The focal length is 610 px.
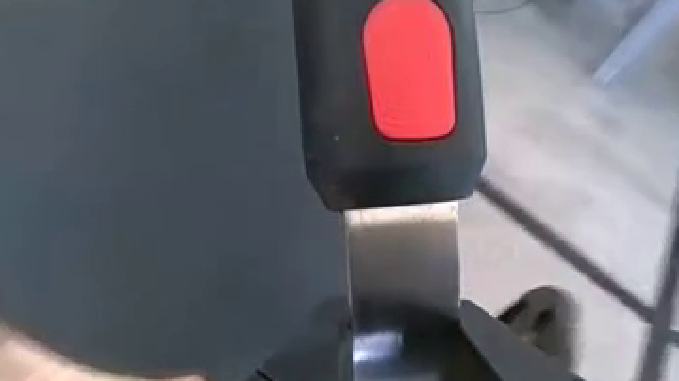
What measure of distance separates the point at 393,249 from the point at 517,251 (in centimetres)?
174.1

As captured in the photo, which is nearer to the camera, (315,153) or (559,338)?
(315,153)

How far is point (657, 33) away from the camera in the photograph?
2.640 metres

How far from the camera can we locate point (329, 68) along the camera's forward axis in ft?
0.275

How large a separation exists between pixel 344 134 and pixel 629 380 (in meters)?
1.768

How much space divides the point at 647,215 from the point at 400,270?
7.711 ft

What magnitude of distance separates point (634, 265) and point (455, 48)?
2.090m

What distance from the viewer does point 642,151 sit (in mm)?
2464

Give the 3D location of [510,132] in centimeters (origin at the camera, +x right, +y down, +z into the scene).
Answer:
(59.7, -19.9, 215.3)

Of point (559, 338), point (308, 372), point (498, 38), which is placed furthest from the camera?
point (498, 38)

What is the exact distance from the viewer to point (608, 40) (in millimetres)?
3081

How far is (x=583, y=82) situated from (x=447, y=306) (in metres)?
2.814

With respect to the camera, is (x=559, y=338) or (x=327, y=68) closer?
(x=327, y=68)

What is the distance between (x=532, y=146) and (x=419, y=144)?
218.0cm

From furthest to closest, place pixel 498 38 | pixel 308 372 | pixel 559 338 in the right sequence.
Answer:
pixel 498 38 > pixel 559 338 > pixel 308 372

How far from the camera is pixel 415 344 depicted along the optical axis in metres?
0.092

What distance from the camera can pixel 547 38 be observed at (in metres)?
2.799

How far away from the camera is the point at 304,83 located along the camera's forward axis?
0.279ft

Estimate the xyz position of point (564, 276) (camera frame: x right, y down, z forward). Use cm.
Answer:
(65.4, 25.0, 176.2)

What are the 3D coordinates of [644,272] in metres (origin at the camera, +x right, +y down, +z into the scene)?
(0.969, 0.262, 1.928)

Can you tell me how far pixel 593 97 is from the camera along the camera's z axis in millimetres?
2600

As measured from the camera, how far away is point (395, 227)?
8.9 centimetres

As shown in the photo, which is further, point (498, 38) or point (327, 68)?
point (498, 38)
